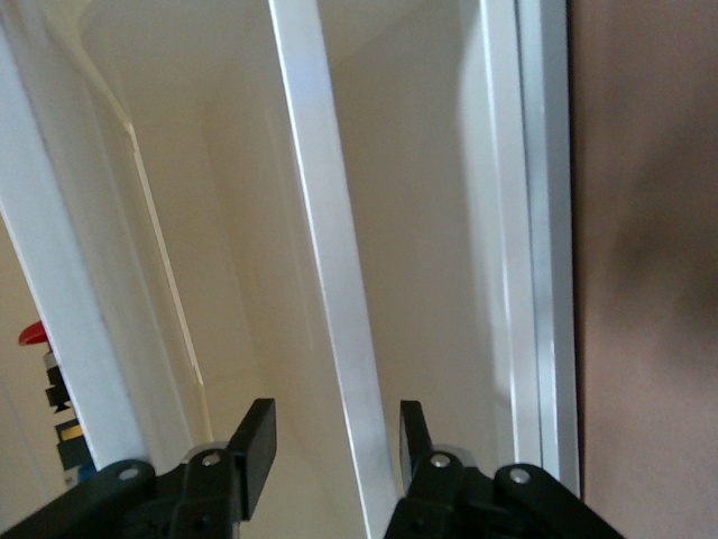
Give the depth of the spot at pixel <224, 226> relative to the camera. Report lengths in cm. A rough figure will do. Say it as you would aloud.
forty centimetres
Would you say the spot at pixel <295, 230> or the spot at pixel <220, 478> is farther from the camera?
the spot at pixel <295, 230>
Depth-wise, the spot at pixel <662, 42> or the spot at pixel <627, 422>: which comes first?
the spot at pixel <662, 42>
The spot at pixel <661, 99> vs the spot at pixel <552, 383>: is the first one nearer the camera? True or false?
true
distance the spot at pixel <295, 230> and the spot at pixel <661, 99>
Report lengths in cm. A rough figure will do. Say it as you would aloud.
twelve centimetres
